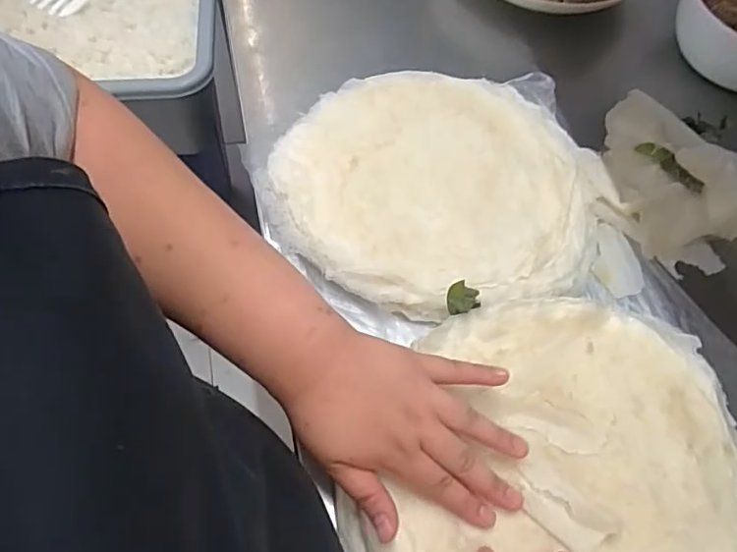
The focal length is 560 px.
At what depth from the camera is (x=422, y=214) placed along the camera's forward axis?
0.497 metres

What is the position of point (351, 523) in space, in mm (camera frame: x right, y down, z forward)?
(-11, 164, 371)

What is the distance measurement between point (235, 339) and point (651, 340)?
31.0 cm

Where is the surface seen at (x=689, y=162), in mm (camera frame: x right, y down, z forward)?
(307, -109, 534)

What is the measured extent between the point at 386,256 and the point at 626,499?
248 millimetres

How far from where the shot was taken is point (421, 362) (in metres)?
0.366

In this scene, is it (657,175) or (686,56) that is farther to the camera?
(686,56)

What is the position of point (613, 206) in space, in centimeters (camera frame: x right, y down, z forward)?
(22.4, -6.3, 50.9)

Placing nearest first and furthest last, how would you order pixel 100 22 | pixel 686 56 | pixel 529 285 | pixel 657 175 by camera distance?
pixel 529 285 → pixel 657 175 → pixel 686 56 → pixel 100 22

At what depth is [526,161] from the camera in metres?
0.523

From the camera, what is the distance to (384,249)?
471mm

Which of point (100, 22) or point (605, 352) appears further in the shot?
point (100, 22)

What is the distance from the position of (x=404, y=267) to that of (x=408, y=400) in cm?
13.9

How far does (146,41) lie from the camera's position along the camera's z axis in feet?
2.904

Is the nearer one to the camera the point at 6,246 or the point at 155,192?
the point at 6,246

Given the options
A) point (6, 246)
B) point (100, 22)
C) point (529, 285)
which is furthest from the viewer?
point (100, 22)

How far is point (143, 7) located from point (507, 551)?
3.141ft

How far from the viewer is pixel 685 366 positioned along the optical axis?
41.6 centimetres

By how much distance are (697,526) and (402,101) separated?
1.409 ft

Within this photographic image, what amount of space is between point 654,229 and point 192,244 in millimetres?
402

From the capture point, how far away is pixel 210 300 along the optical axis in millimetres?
335

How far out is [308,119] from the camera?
0.546 metres

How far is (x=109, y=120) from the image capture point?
0.346m
